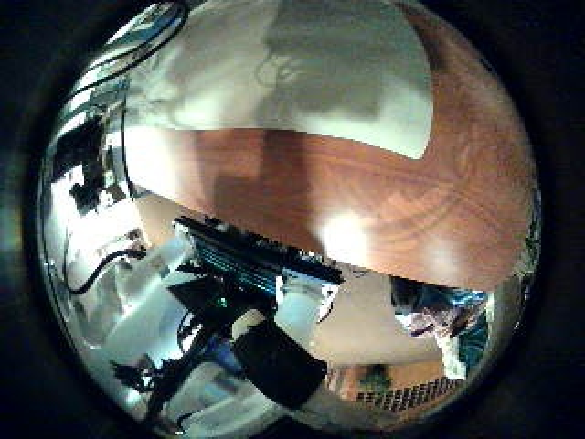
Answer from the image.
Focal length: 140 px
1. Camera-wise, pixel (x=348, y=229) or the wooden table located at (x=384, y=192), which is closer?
the wooden table located at (x=384, y=192)
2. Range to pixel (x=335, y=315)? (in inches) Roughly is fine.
around 56 inches
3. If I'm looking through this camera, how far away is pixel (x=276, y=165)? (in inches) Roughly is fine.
around 6 inches
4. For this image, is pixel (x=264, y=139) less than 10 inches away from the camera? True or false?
true
